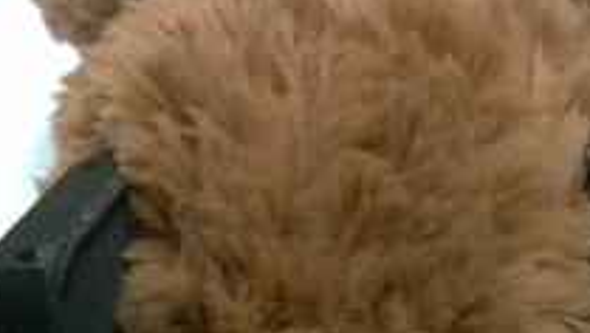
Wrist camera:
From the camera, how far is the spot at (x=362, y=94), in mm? Depth: 84 millimetres.
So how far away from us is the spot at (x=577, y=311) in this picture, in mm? The spot at (x=577, y=311) sits about 83 millimetres away.
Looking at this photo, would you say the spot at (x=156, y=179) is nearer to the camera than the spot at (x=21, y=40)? Yes.
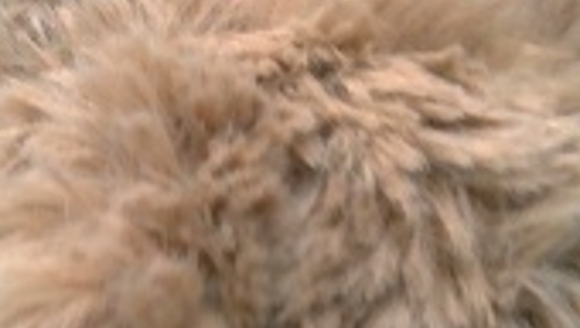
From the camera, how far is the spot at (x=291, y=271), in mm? Depth: 68 millimetres.
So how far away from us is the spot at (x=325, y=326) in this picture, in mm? The spot at (x=325, y=326) sits about 68 millimetres away.
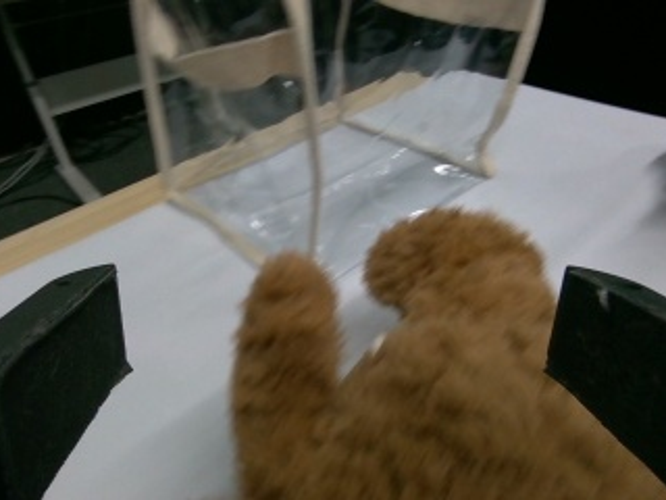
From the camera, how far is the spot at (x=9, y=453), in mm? Depth: 54 millimetres.
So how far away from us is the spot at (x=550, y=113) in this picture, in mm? The spot at (x=550, y=113) sits about 560 millimetres away.
